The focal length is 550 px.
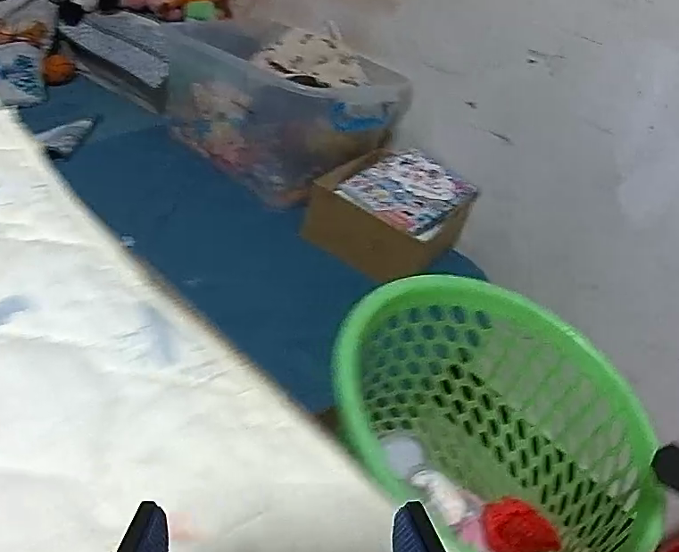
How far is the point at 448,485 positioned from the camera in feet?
1.492

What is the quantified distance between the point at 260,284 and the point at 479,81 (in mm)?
552

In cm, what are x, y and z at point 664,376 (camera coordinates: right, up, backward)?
(59.2, -15.1, -85.8)

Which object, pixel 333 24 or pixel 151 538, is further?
pixel 333 24

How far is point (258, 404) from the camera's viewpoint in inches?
9.86

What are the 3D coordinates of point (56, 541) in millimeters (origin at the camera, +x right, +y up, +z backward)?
(-106, -97, -168)

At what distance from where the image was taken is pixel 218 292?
777 millimetres

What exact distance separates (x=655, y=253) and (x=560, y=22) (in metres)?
0.413

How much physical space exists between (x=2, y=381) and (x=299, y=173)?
787mm

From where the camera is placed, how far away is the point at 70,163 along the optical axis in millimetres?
950

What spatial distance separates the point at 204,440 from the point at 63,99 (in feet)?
4.168

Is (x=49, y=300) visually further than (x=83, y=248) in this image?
No

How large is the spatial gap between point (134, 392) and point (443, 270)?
80.6 cm

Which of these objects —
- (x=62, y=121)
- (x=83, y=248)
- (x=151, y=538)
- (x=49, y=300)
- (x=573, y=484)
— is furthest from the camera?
(x=62, y=121)

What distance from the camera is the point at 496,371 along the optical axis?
0.485 meters

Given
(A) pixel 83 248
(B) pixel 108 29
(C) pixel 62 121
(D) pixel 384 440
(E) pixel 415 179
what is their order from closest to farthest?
1. (A) pixel 83 248
2. (D) pixel 384 440
3. (E) pixel 415 179
4. (C) pixel 62 121
5. (B) pixel 108 29

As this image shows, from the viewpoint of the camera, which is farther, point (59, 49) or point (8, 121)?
point (59, 49)

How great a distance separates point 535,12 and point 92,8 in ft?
3.696

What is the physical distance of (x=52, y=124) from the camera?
42.41 inches

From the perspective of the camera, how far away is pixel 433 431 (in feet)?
1.740

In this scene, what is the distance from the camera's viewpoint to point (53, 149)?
955 millimetres

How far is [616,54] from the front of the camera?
77.4cm

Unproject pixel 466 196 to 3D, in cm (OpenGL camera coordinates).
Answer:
(23.3, 15.0, -99.3)
